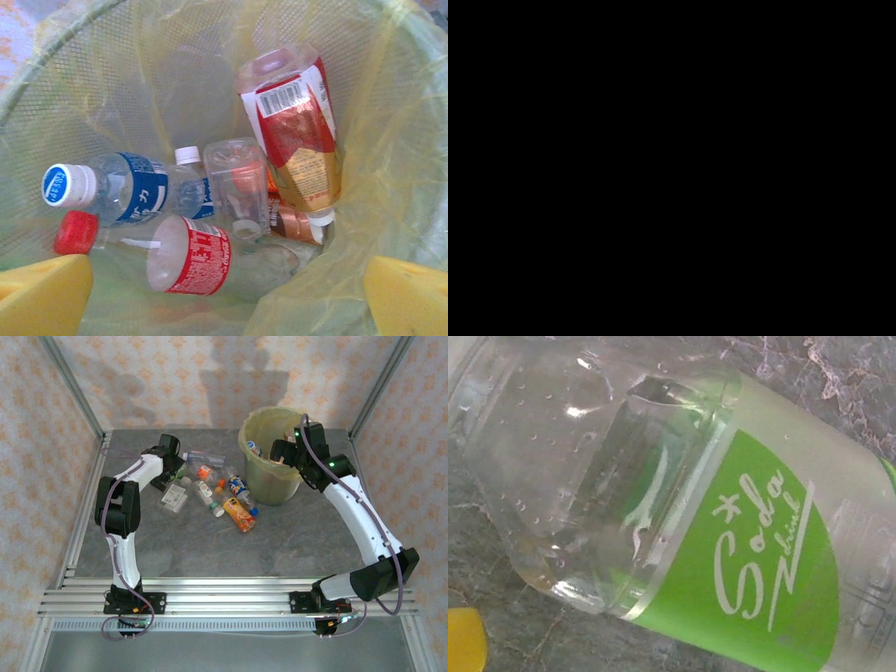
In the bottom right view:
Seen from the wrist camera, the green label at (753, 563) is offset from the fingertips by 1 centimetre to the right.
